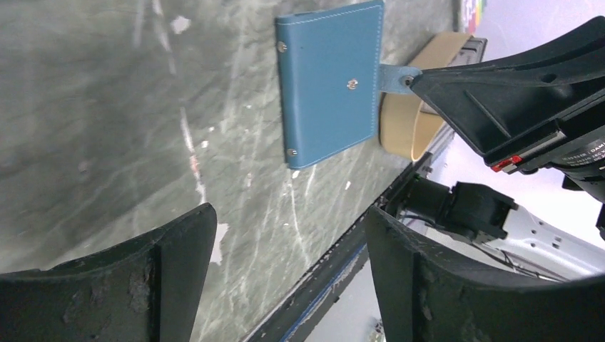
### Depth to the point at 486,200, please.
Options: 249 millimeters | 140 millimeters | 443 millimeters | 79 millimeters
443 millimeters

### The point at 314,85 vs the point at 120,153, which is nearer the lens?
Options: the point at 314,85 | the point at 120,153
the point at 120,153

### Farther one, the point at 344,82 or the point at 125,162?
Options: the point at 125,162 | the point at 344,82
the point at 344,82

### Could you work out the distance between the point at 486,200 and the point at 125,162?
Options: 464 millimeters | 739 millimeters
464 millimeters

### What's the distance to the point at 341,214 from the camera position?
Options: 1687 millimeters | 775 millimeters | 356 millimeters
356 millimeters

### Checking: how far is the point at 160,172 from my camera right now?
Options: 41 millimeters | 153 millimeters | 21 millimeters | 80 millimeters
153 millimeters

